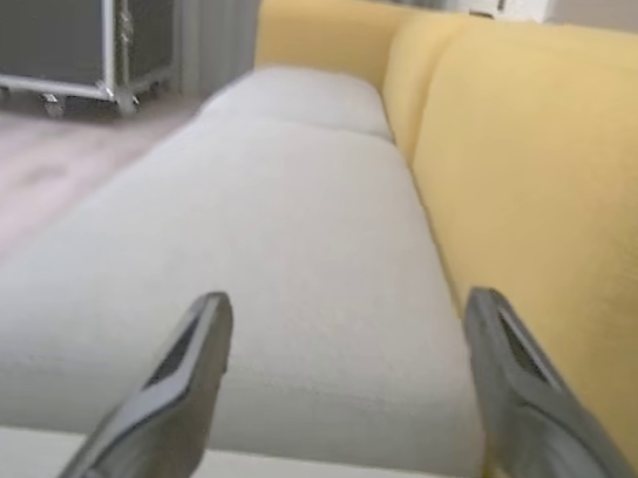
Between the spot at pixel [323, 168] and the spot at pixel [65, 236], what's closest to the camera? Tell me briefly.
Going with the spot at pixel [65, 236].
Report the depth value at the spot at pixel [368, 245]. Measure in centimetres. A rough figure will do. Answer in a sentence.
I'd say 80cm.
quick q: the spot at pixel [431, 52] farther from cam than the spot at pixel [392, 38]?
No
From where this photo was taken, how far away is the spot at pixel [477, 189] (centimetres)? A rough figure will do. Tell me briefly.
82cm from the camera.
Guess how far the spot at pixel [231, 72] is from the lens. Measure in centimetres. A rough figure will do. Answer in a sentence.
It's about 353cm away.
